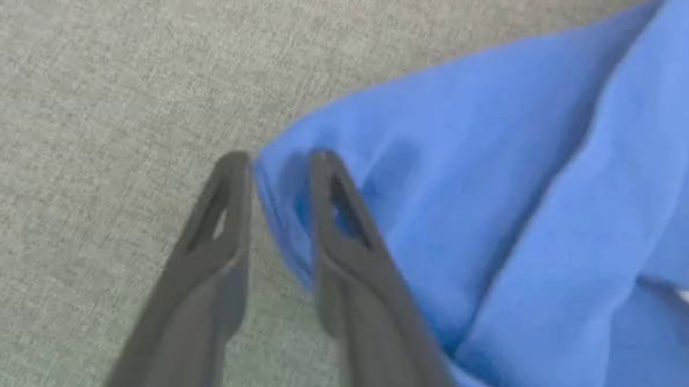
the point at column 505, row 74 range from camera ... 16 centimeters
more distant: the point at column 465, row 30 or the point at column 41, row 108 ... the point at column 465, row 30
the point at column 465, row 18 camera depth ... 18 centimeters
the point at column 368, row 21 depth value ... 18 centimeters
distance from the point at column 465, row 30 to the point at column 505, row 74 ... 3 centimeters
